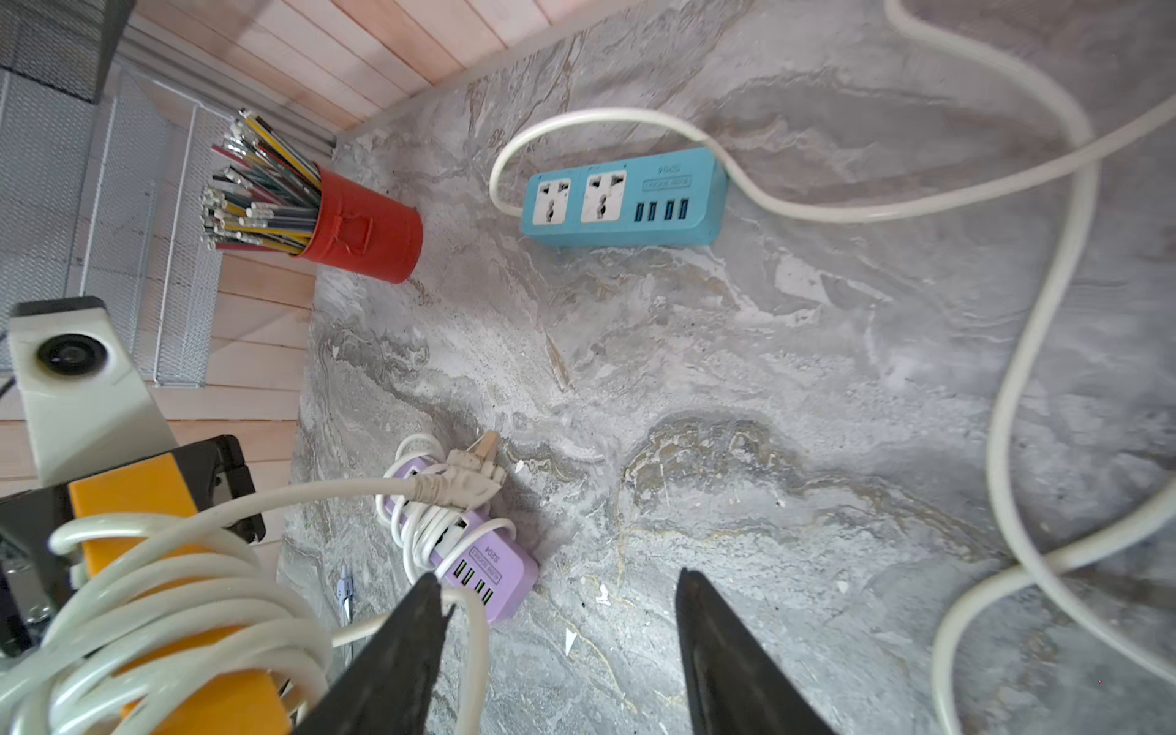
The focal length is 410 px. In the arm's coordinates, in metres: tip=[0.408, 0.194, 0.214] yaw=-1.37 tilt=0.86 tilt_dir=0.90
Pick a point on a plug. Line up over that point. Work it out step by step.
Plug: at (458, 483)
Spot straight below the gripper: (761, 495)
Error right in the image ≈ -0.230 m
Error up in the image ≈ -0.006 m, after correcting for the viewing angle (in raw pixels, the point is above the landing spot)
Image right, in the arm's axes = (cos(yaw), sin(yaw)) = (cos(-1.37), sin(-1.37)) = (0.199, -0.980)
Image up, in the arm's axes = (-sin(yaw), cos(yaw)) = (0.980, 0.199)
Move = error right × image right + error up × image up = -0.230 × (0.199, -0.980) + (-0.006) × (0.980, 0.199) = (-0.052, 0.224) m
Target = tip + move = (0.408, 0.194) + (-0.052, 0.224) = (0.356, 0.418) m
Distance to move = √((-0.052)² + 0.224²) = 0.230 m
Already lined up (within 0.02 m)? 0.230 ≥ 0.02, so no
